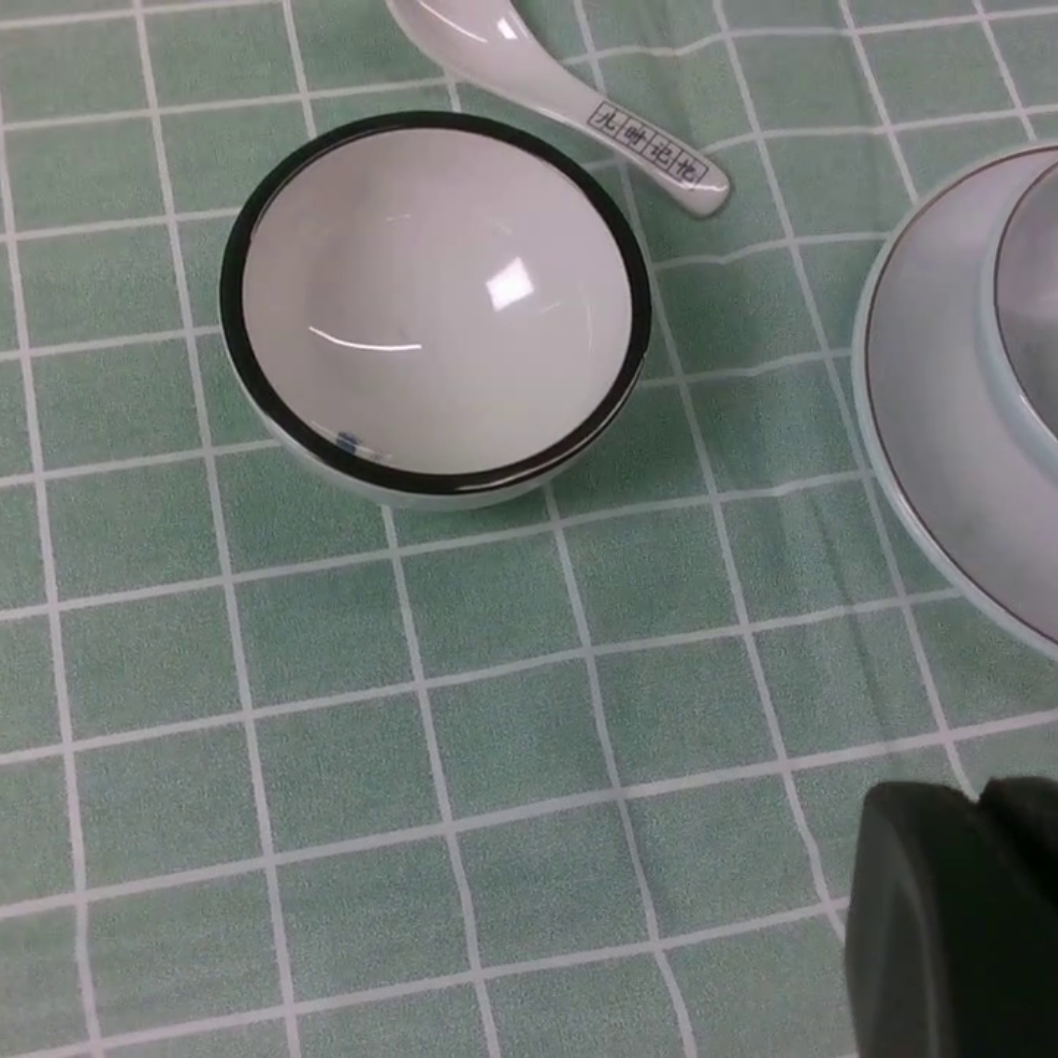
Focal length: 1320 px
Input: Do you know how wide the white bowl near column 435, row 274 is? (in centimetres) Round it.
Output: 11cm
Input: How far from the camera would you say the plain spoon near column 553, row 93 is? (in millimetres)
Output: 428mm
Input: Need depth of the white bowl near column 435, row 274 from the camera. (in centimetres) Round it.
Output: 38cm
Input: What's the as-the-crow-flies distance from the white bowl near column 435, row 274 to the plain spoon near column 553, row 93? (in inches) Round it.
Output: 4in
